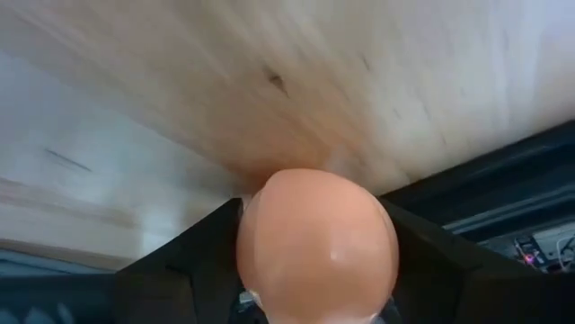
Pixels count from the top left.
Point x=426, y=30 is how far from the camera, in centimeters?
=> 6.4
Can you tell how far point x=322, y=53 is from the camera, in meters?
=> 0.065
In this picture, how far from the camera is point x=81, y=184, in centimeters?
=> 9.0
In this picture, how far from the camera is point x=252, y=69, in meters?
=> 0.065
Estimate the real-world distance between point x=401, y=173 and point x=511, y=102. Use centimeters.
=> 4.2
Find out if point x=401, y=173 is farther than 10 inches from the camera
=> No.
